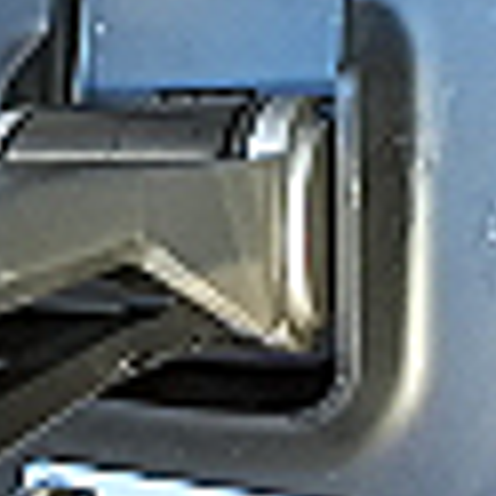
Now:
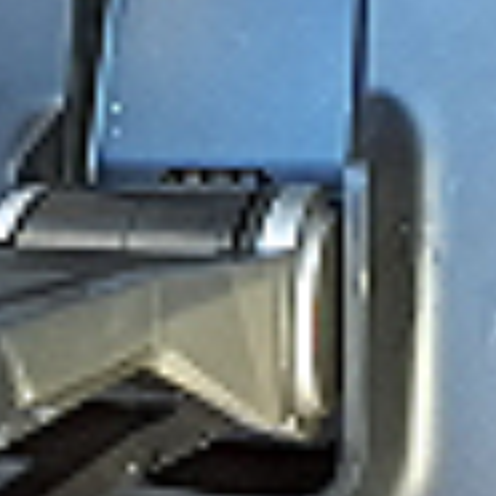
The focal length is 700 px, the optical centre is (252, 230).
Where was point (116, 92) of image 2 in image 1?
[99, 13]
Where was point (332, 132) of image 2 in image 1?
[323, 46]
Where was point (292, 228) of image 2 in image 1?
[283, 132]
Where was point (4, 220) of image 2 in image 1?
out of view
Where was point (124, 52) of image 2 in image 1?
out of view
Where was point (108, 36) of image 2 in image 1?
out of view
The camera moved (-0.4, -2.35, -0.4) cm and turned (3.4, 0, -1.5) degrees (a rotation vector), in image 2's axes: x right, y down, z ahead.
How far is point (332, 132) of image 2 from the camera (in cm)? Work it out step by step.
In image 1: (323, 46)
Lens distortion: small
Corrected for the turn = (323, 46) rotated by (-3.4, 0, 1.5) degrees = (326, 92)
Disparity in y = 92 - 132 = -40 px
Pixels from centre = 92 - 230 = -138 px
Depth = (focal length · move down - pixels from centre · move ahead) / disparity = (700 · (-2.35) - (-138) · (-0.4)) / (-40) = (-1645 - 55.2) / (-40) = -1700.2 / (-40) = 42.5 cm
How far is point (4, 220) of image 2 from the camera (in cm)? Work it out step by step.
In image 1: out of view, so can't triangulate
Depth by eye ≈ 37.4 cm
